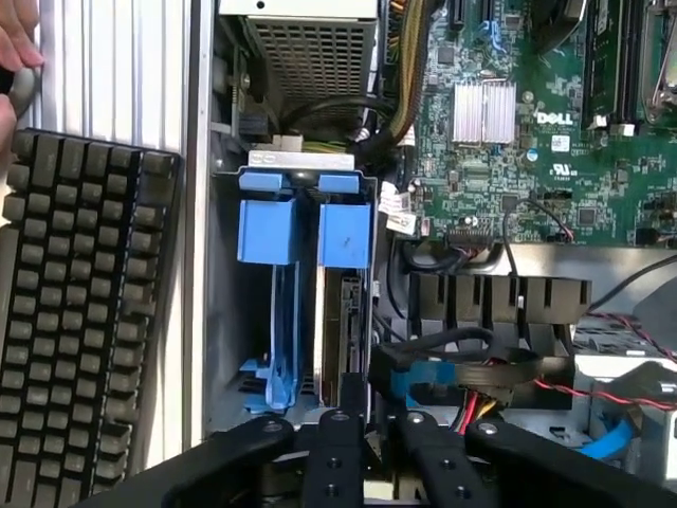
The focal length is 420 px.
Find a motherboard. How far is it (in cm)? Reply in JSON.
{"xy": [511, 126], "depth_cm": 29.8}
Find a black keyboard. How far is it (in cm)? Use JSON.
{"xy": [90, 209], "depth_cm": 30.6}
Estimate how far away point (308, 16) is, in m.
0.163
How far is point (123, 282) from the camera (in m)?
0.309
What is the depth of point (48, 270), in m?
0.307
